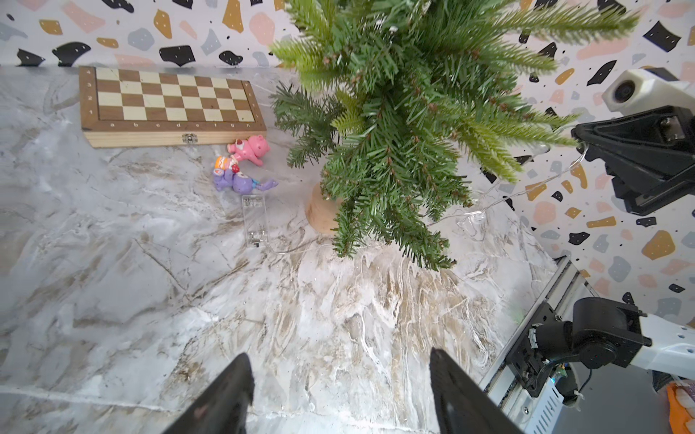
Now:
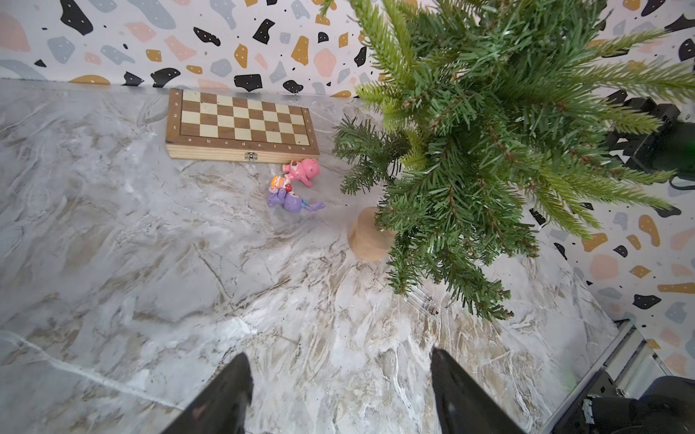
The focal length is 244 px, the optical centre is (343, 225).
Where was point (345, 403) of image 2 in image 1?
[316, 370]
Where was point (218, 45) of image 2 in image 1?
[132, 11]
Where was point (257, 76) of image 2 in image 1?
[187, 48]
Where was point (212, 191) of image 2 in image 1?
[149, 181]
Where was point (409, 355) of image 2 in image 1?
[374, 316]
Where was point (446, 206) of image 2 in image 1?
[384, 167]
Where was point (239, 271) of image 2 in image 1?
[192, 261]
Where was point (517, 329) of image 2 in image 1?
[472, 278]
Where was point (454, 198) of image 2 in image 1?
[392, 158]
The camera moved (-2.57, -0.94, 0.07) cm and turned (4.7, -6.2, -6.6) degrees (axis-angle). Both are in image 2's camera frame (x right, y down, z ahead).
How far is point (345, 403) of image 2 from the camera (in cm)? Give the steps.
Match in image 1: (316, 370)
Lens distortion: small, but non-square pixels can throw off triangulation
Depth by eye ≈ 30.5 cm
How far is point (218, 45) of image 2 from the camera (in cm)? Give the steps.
Match in image 1: (132, 11)
Lens distortion: small, but non-square pixels can throw off triangulation
Depth by eye ≈ 43.9 cm
